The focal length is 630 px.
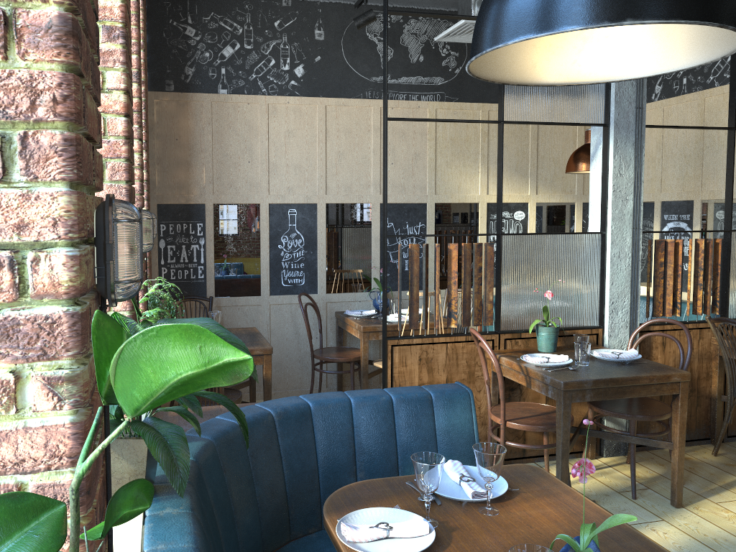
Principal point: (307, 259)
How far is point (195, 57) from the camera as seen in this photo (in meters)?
5.04

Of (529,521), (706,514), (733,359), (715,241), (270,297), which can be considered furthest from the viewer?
(270,297)

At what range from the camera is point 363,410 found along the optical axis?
2.49 meters

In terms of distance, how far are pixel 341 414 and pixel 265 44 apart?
142 inches

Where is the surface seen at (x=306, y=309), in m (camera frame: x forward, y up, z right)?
(5.00, -0.39, -0.01)

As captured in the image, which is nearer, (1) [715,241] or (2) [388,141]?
(1) [715,241]

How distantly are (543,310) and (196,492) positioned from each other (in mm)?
2636

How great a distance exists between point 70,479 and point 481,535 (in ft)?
4.47

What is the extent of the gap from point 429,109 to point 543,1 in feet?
14.6

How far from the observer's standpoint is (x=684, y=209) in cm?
530

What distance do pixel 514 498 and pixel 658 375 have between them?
1687 millimetres

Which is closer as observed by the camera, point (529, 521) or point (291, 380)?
point (529, 521)

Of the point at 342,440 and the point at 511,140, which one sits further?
the point at 511,140

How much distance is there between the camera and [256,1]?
5.12 metres

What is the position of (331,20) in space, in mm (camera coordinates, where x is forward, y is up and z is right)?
(5270, 1990, 193)

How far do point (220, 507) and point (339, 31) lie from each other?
4.30 m

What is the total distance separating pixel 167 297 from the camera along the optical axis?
157 inches

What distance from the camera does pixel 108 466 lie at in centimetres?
89

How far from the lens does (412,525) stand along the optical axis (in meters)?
1.74

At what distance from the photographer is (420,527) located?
1.72 metres

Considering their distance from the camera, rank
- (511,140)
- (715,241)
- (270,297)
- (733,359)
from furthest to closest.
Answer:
1. (511,140)
2. (270,297)
3. (715,241)
4. (733,359)

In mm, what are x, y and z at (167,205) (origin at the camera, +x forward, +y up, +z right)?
(5053, 435, -1124)

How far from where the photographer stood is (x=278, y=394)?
5.35 meters
